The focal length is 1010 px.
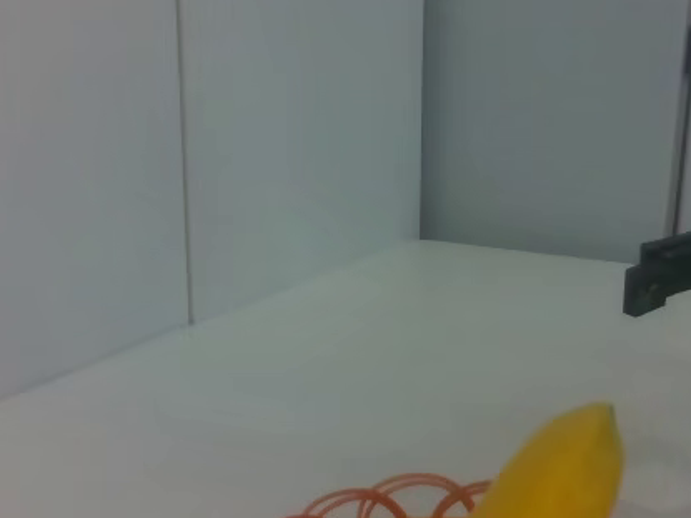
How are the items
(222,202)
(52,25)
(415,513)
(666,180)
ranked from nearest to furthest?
(415,513), (52,25), (222,202), (666,180)

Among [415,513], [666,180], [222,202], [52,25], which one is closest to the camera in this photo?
[415,513]

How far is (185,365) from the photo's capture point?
656 mm

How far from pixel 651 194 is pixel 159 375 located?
516 millimetres

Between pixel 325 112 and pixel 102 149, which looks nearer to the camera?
pixel 102 149

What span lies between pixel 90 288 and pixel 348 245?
0.326m

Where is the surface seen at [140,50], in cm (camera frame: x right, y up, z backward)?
(-13.3, 13.6, -65.4)

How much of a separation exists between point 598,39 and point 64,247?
21.48 inches

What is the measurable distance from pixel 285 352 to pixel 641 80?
0.448 metres

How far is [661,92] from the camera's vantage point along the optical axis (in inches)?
36.26

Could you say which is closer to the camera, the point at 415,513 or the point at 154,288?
the point at 415,513

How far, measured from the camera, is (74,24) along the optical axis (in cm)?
60.1

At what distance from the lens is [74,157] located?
61.4 cm

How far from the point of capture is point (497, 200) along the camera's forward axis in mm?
1010

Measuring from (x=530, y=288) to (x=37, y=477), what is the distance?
1.540 feet

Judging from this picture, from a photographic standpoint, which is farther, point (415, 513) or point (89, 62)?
point (89, 62)

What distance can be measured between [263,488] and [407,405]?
5.23 inches

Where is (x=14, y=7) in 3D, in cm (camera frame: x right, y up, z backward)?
(-18.6, 14.1, -56.1)

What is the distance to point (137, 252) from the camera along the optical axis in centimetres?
67.4

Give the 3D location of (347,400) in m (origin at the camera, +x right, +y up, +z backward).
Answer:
(0.001, -0.083, -0.597)

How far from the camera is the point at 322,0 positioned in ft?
2.730

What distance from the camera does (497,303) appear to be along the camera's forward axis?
79.9 centimetres

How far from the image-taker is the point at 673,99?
918 mm
